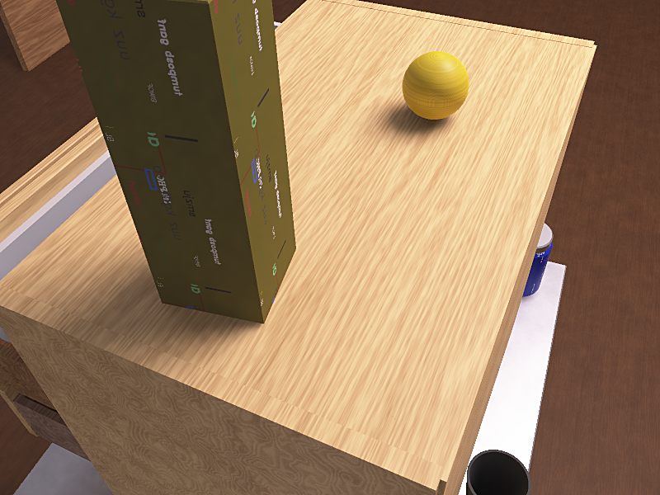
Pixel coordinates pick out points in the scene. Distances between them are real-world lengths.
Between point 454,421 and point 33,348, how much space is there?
0.298m

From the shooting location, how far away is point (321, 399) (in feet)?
1.172

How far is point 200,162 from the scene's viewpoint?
0.310 m

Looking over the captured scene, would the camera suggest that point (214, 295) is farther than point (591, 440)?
No

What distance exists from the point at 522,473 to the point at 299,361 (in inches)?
17.39

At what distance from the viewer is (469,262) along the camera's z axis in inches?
16.86

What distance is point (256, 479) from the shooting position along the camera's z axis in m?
0.425

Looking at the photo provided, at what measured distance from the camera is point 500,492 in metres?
0.754

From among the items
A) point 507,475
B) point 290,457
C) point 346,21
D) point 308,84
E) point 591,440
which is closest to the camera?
point 290,457

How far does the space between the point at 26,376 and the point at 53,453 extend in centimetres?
31.2

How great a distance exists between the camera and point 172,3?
25.1 cm

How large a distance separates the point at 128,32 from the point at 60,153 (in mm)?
533

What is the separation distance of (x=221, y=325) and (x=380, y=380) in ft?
0.353

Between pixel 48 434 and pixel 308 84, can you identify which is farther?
pixel 48 434

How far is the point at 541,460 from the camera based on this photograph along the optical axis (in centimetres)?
156.9

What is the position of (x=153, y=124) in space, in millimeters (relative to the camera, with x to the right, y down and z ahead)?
(-85, -59, 301)

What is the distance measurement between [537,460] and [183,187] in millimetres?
1493

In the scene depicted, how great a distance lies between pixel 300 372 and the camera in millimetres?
370

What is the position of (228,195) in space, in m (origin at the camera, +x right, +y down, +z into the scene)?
(-0.052, -0.027, 0.321)

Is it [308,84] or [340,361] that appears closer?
[340,361]

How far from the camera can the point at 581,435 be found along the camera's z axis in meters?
1.614

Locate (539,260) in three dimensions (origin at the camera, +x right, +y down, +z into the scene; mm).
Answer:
(312, 19, 929)

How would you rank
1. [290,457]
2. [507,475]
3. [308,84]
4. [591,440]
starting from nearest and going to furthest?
[290,457], [308,84], [507,475], [591,440]
